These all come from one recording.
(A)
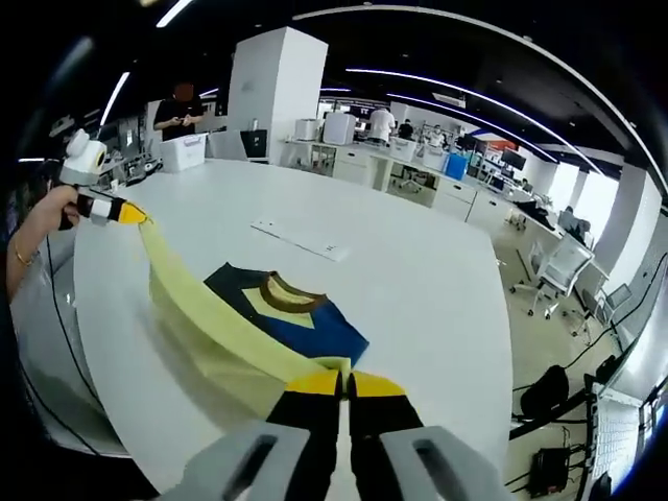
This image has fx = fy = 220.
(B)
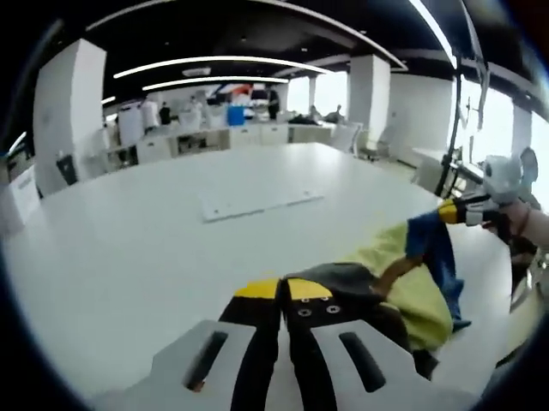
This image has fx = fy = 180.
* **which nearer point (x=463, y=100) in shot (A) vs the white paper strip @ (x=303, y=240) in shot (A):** The white paper strip @ (x=303, y=240) in shot (A)
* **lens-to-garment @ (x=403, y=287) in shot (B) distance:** 15 cm
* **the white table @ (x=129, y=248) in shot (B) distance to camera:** 24 cm
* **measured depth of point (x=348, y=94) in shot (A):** 518 cm
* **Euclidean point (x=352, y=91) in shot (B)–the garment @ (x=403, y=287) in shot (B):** 496 cm
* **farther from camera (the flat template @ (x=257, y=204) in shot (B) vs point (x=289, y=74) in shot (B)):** Point (x=289, y=74) in shot (B)
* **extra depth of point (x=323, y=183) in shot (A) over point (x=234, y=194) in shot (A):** 21 cm
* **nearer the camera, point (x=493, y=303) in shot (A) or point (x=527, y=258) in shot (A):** Point (x=493, y=303) in shot (A)
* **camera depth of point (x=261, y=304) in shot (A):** 37 cm
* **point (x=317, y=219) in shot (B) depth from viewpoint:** 36 cm
